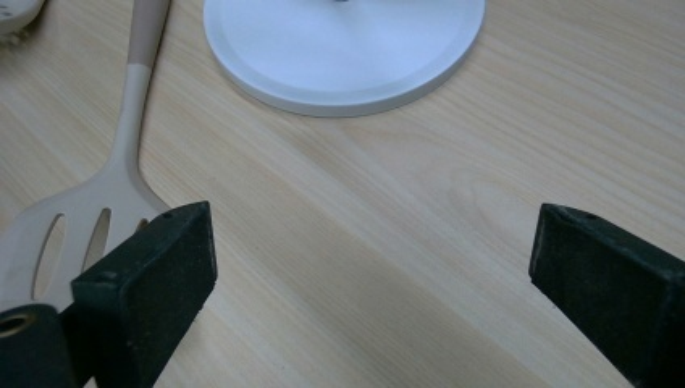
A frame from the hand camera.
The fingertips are 8.6 centimeters off the work surface.
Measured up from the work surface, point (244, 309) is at 0.0 centimeters.
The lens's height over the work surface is 19.2 centimeters.
